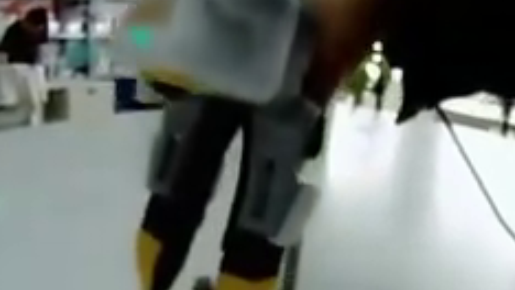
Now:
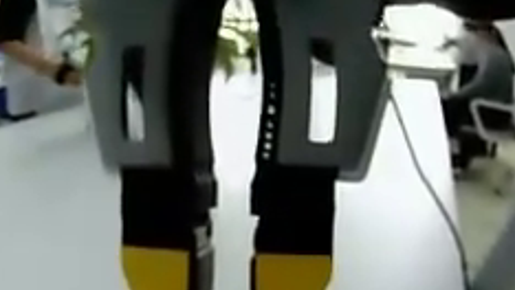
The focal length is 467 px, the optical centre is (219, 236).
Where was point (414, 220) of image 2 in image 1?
[510, 266]
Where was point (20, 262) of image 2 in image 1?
hidden
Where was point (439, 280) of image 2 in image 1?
out of view
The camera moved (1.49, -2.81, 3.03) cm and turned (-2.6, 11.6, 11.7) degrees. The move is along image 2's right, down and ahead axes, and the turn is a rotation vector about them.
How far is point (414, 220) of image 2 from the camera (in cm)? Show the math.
In image 1: (510, 266)
Lens distortion: too large to triangulate
Depth by eye ≈ 47.6 cm
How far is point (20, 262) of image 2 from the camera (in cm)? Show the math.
In image 1: hidden, so can't triangulate
Depth by eye ≈ 43.9 cm
